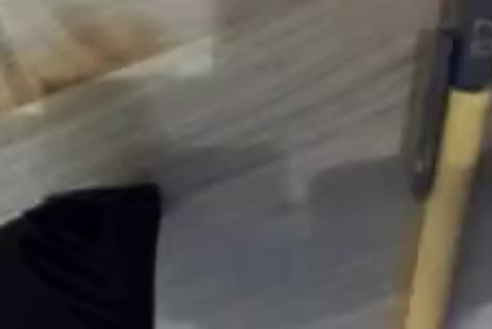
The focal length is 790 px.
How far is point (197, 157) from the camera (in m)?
0.201
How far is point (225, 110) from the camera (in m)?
0.196
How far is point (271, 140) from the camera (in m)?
0.200
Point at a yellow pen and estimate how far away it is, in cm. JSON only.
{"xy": [453, 86], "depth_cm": 18.7}
